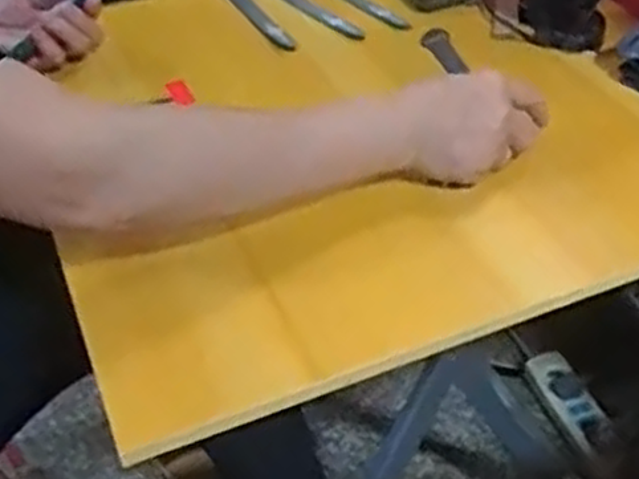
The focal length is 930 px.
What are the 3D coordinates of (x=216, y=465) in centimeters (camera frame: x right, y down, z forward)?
(-13.4, 29.4, 123.2)

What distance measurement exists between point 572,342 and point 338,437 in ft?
1.13

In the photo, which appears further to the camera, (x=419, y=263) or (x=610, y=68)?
(x=610, y=68)

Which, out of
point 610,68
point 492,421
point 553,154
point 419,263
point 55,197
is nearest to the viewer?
point 55,197

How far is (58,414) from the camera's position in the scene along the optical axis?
1.28 m

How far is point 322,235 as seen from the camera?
66.5cm

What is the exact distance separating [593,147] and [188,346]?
14.02 inches

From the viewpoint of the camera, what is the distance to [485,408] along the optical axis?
1.22 m

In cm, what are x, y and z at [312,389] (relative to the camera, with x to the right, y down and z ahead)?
(-0.4, 9.3, 57.8)

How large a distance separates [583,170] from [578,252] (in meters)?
0.08

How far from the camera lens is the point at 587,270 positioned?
0.67 m

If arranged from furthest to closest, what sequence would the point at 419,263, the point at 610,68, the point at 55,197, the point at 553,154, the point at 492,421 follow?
the point at 492,421 → the point at 610,68 → the point at 553,154 → the point at 419,263 → the point at 55,197

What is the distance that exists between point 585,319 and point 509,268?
0.65 metres

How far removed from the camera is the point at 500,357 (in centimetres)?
132.0

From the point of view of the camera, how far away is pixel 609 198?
699 millimetres

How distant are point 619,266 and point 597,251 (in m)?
0.02

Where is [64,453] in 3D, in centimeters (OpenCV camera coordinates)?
(-34.7, 29.0, 129.1)

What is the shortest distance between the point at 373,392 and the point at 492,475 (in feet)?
0.61

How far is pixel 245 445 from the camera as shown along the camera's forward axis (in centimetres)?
122.8

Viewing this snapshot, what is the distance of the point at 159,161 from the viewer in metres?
0.62

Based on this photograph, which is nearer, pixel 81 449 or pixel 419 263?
pixel 419 263

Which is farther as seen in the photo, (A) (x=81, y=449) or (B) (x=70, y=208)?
(A) (x=81, y=449)

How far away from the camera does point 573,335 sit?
126.7 cm
